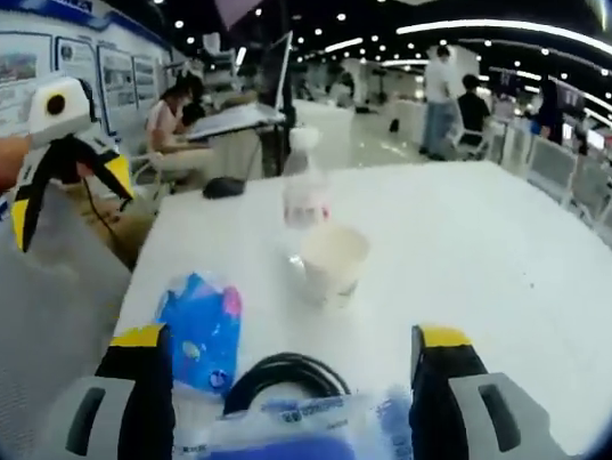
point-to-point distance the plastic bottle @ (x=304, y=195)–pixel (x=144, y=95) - 392.9cm.
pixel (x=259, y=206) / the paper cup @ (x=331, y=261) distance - 29.0cm.
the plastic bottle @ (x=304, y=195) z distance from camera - 26.6cm.
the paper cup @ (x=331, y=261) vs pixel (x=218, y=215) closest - The paper cup @ (x=331, y=261).
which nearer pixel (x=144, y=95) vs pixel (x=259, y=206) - Pixel (x=259, y=206).
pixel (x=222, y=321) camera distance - 23.1cm.
